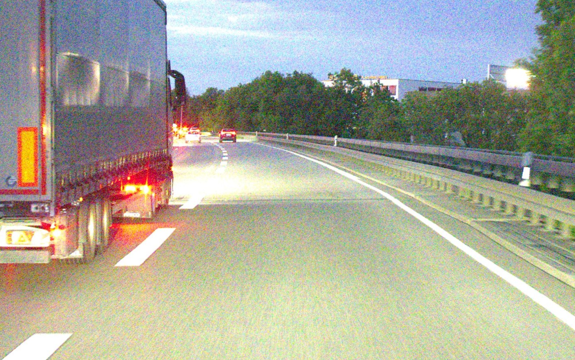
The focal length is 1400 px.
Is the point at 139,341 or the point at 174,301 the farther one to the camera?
the point at 174,301

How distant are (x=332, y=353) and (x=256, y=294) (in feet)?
11.7

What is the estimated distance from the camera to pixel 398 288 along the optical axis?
46.1 ft

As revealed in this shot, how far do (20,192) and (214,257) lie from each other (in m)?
5.28

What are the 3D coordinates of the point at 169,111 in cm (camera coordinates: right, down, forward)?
(-211, -122, 2503)

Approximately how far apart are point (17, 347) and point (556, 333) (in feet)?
13.6

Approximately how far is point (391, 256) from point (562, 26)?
25667 millimetres

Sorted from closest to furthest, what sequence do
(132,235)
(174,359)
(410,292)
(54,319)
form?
(174,359) < (54,319) < (410,292) < (132,235)

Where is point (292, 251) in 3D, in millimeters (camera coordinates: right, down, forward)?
(65, 924, 18131)

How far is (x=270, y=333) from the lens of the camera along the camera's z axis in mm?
10881

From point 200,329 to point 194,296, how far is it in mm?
2320

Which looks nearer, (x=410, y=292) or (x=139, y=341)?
(x=139, y=341)

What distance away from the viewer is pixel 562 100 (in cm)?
3751

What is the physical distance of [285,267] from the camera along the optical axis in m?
16.1

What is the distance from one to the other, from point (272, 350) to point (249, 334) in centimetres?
84

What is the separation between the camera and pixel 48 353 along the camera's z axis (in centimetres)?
992

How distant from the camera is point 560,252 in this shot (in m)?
17.1

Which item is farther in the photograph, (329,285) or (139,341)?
(329,285)

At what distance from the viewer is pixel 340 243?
64.6ft

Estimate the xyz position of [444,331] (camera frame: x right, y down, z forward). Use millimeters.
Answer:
(1261, 1208, 11217)

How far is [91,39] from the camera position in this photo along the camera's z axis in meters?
15.3

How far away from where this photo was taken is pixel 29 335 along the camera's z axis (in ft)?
36.3

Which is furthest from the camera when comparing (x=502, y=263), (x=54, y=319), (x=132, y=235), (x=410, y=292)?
(x=132, y=235)
